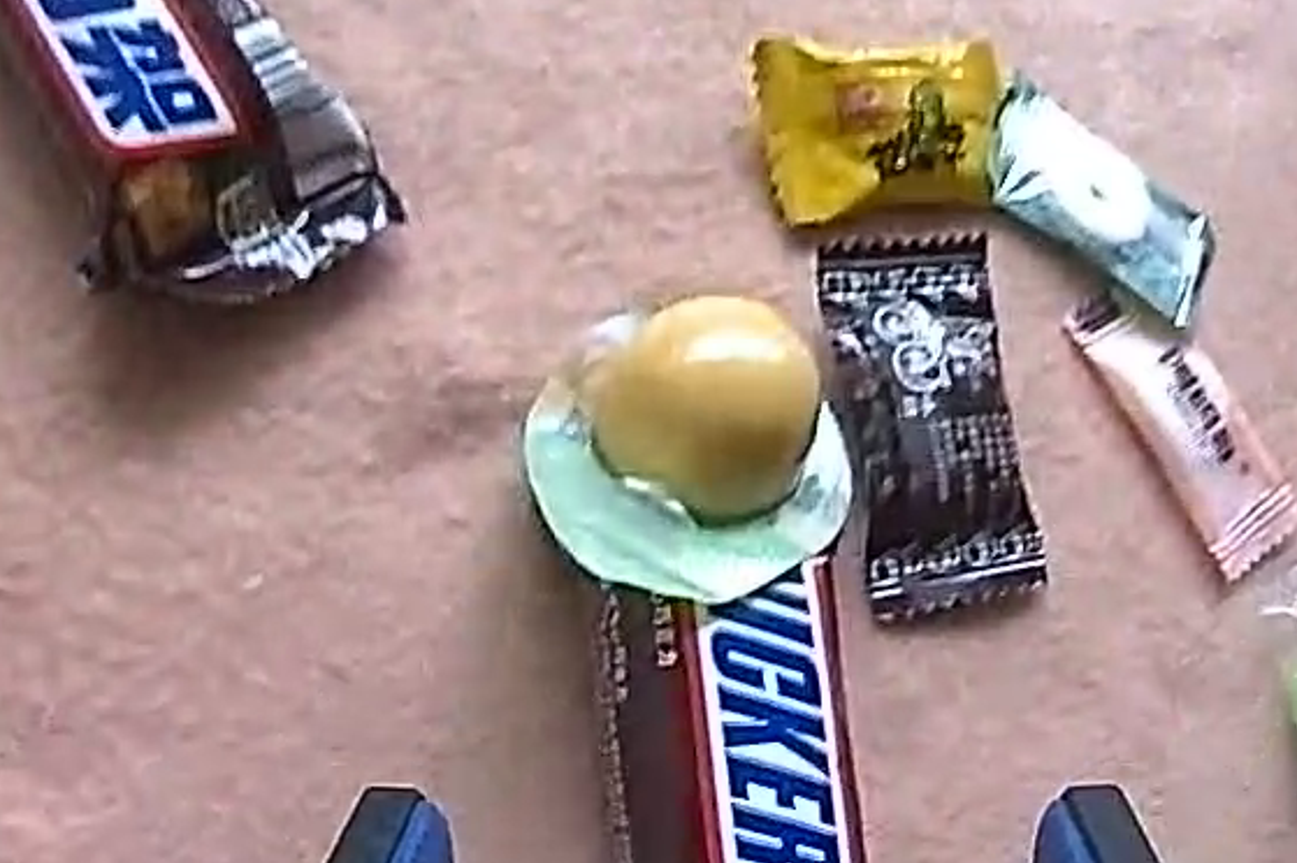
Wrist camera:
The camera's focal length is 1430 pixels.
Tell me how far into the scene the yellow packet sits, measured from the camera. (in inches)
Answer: 8.0 inches.
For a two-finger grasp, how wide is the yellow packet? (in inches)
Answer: 0.9 inches.
